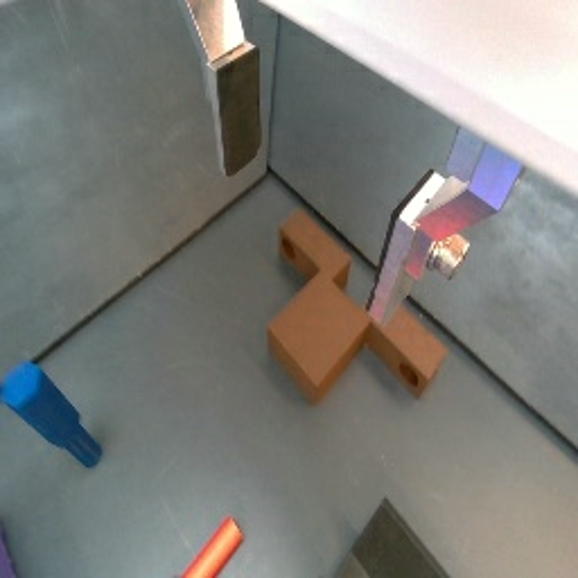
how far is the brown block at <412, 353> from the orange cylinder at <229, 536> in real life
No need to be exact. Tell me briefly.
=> Roughly 18 centimetres in a straight line.
